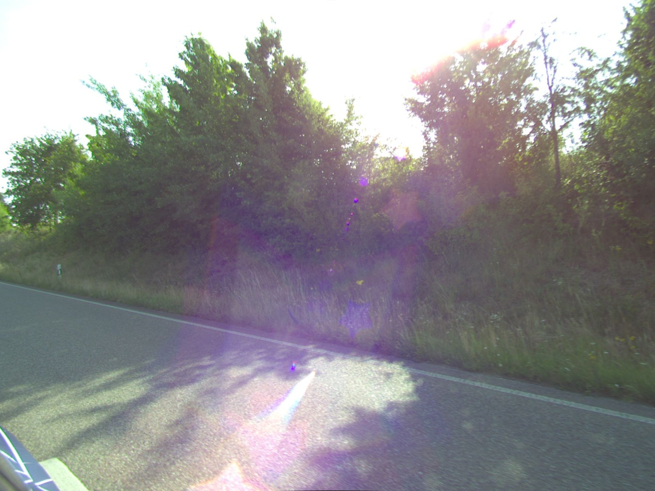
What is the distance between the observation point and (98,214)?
24024mm

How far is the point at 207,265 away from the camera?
1649 centimetres

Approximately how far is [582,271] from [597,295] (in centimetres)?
85

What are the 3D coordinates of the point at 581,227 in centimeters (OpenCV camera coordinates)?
(554, -38, 880)

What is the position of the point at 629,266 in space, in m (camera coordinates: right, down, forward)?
(5.53, 0.38, 7.40)

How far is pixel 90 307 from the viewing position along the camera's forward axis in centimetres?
1147

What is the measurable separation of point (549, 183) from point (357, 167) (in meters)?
7.16

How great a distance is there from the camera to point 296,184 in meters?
14.0

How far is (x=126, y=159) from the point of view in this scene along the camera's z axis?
1958 centimetres

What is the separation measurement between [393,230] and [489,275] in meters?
2.95

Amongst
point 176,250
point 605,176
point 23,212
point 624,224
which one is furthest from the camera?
point 23,212

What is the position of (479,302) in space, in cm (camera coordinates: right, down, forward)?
(313, 115, 834)

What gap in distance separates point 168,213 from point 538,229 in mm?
15507

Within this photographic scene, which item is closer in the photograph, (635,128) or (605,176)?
(635,128)

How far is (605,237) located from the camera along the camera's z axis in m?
8.07

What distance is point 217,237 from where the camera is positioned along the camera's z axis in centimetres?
1648

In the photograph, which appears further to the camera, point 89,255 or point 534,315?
point 89,255

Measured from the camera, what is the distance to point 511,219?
889 cm

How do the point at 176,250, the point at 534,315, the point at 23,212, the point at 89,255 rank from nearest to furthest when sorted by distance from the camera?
the point at 534,315, the point at 176,250, the point at 89,255, the point at 23,212

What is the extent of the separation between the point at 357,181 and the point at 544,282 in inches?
289

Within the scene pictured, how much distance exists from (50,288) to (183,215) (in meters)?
6.21

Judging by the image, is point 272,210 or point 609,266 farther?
point 272,210

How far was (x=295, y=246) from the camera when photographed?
44.5ft
